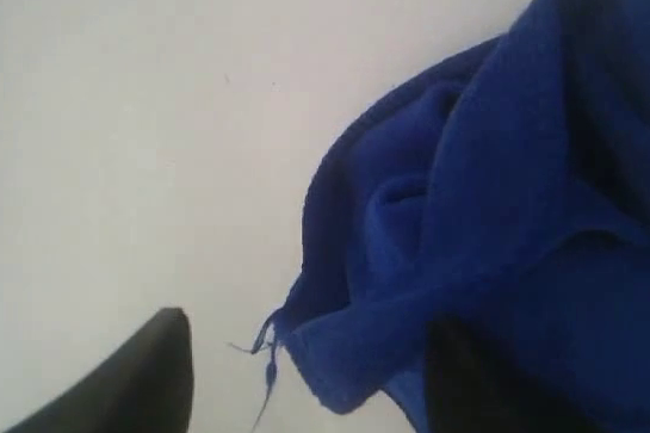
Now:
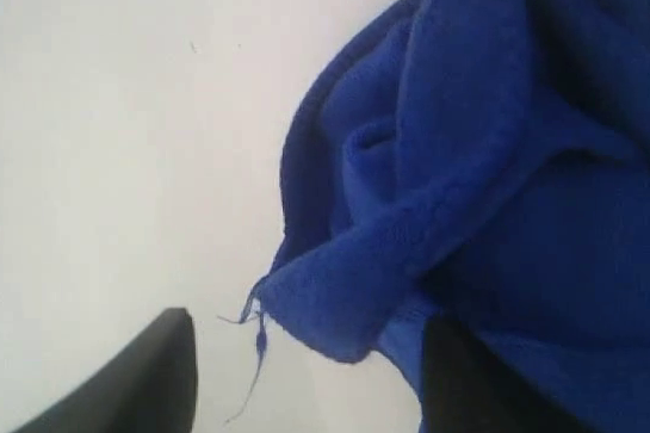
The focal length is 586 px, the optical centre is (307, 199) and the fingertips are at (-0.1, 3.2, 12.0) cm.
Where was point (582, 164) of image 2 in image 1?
[600, 244]
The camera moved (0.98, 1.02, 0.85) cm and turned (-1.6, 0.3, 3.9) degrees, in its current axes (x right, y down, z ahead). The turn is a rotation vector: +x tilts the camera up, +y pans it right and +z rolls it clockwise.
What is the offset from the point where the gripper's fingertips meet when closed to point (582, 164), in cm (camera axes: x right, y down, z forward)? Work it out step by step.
Match in image 1: (600, 244)
Lens distortion: small
Corrected for the turn = (600, 244) rotated by (1.6, -0.3, -3.9) degrees = (598, 208)
Shift in y = 208 - 164 = 44 px
Pixels from centre = 208 - 199 = 9 px
Depth = (focal length · move down - pixels from centre · move ahead) / shift = (586 · 1.02 - 9 · 0.85) / 44 = (597.72 - 7.65) / 44 = 590.07 / 44 = 13.4 cm
Right of the camera = (x - centre x) · depth / focal length = (582 - 307) · 13.4 / 586 = 6.3 cm
Down from the camera = (y - centre y) · depth / focal length = (164 - 199) · 13.4 / 586 = -0.8 cm
Offset = (right, down, depth) - fingertips = (6.3, -0.8, 13.4) - (-0.1, 3.2, 12.0) = (6.4, -4.0, 1.4) cm
Between the fingers? no
